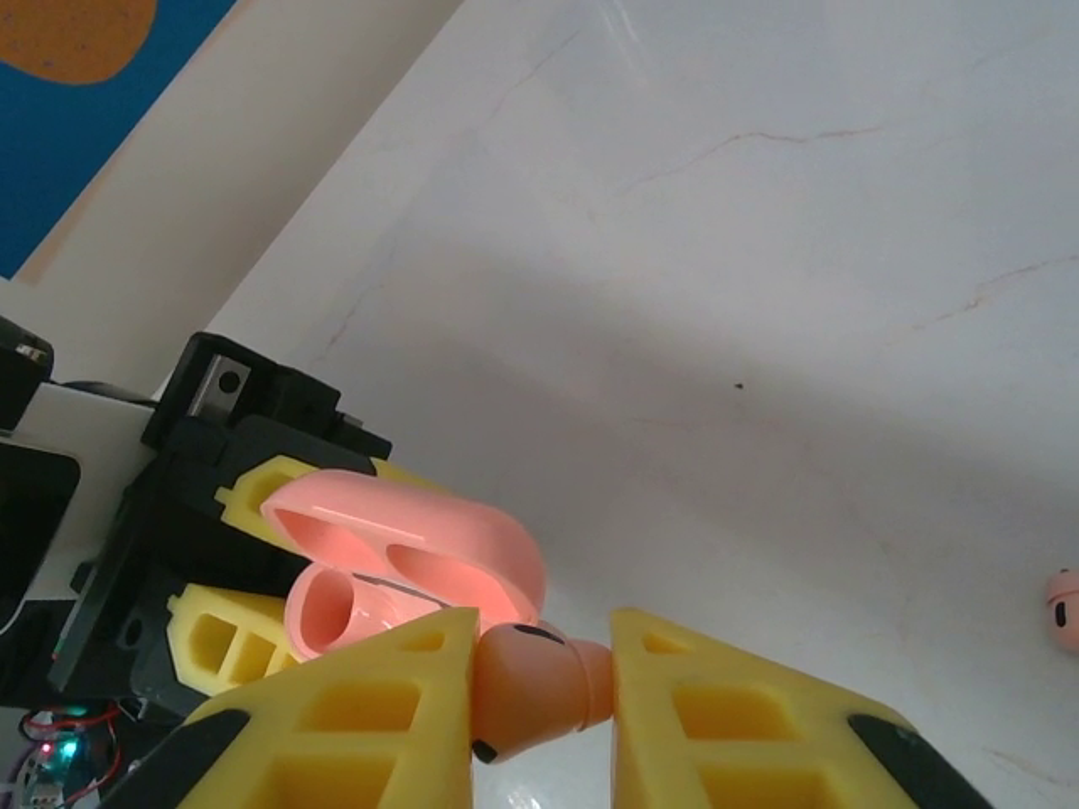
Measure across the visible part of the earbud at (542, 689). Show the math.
True span: about 1.3 cm
Endpoints: (542, 632), (542, 742)
Apparent span = 742 - 632 = 110 px
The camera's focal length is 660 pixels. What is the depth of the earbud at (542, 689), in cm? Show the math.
Depth = focal length * true span / apparent span = 660 * 1.3 / 110 = 7.8 cm
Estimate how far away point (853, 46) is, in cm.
33.1
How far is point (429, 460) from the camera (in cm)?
36.0
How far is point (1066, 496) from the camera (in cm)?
19.9
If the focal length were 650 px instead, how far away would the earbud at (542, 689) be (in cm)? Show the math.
Depth = focal length * true span / apparent span = 650 * 1.3 / 110 = 7.7 cm
